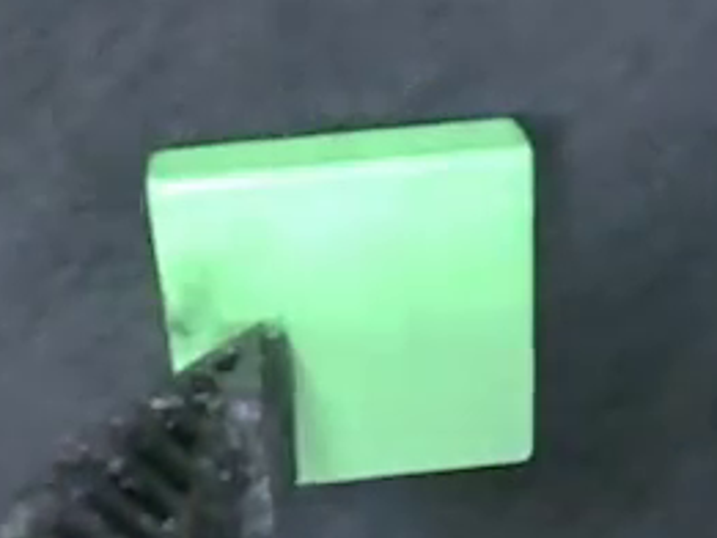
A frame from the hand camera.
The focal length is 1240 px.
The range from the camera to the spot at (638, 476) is 5.5 in.
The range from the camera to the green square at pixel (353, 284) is 4.6 in.
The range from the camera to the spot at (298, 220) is 4.5 in.
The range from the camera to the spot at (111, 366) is 4.9 in.
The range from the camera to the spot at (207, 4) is 4.4 in.
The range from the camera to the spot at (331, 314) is 4.7 in.
